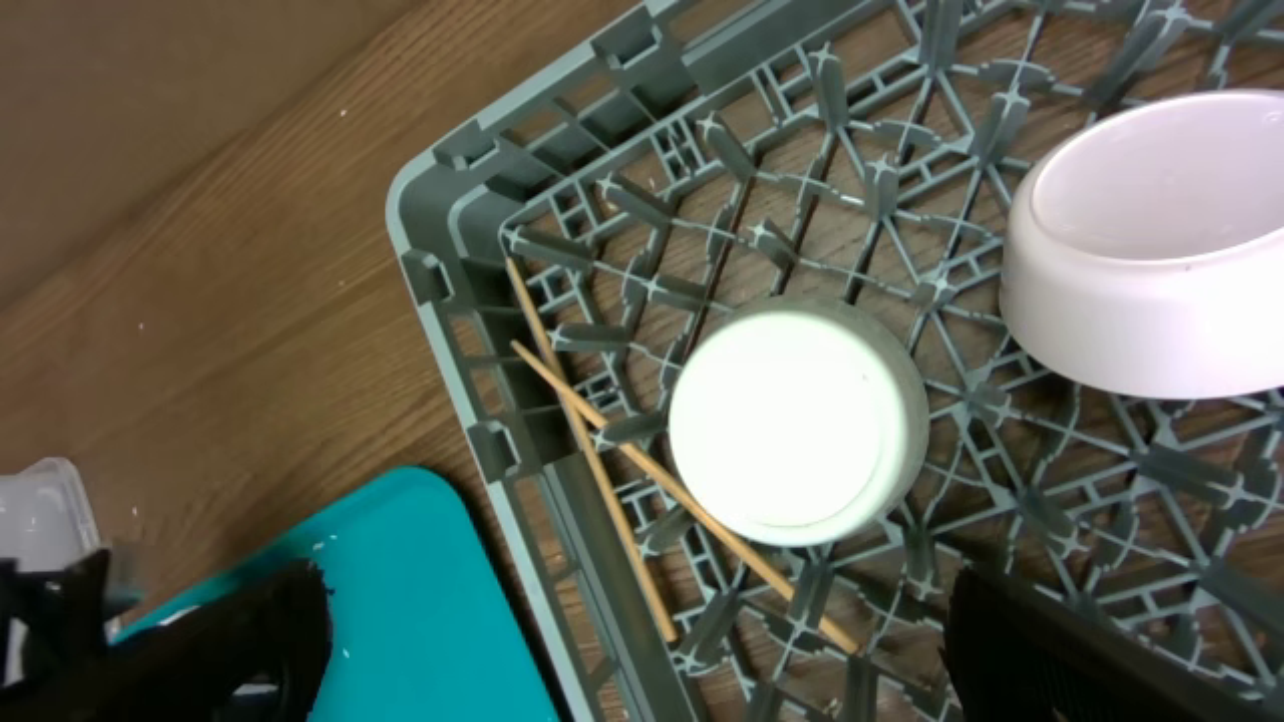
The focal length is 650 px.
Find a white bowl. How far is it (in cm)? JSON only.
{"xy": [1144, 253], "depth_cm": 20.7}
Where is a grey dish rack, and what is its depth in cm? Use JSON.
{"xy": [773, 147], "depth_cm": 35.8}
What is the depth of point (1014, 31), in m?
0.315
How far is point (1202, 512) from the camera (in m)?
0.285
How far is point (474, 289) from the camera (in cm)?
36.8
